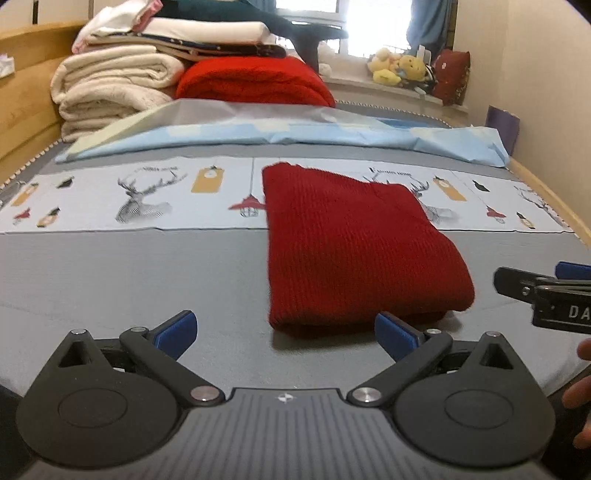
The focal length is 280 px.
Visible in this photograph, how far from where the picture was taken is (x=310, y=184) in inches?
15.56

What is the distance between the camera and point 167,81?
81.6 cm

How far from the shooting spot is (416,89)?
1338mm

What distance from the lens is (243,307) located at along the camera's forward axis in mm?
342

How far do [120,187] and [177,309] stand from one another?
41.8cm

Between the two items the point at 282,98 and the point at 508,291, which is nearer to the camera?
the point at 508,291

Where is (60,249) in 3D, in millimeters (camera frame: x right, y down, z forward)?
(-434, 4, 393)

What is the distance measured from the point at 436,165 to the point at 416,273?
66.7 cm

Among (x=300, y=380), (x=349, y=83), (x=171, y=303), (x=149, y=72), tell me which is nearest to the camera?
(x=300, y=380)

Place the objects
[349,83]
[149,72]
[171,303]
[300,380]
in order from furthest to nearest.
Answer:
1. [349,83]
2. [149,72]
3. [171,303]
4. [300,380]

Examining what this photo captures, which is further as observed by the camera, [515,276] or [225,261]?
[225,261]

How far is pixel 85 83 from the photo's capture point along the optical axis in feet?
2.381

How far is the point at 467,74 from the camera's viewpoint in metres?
1.135

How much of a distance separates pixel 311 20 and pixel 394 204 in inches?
86.57

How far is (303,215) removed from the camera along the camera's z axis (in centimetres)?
33.8

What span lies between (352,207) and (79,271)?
44.1 centimetres

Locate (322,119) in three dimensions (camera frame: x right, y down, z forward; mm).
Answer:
(125, -465, 921)

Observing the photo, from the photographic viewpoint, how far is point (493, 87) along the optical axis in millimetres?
1096

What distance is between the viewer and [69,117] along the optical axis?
0.782 m

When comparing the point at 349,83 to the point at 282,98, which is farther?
the point at 349,83

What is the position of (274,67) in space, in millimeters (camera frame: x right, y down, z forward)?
(-46, -617, 802)

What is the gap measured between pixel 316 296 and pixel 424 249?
0.471 ft

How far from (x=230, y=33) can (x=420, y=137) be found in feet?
2.590
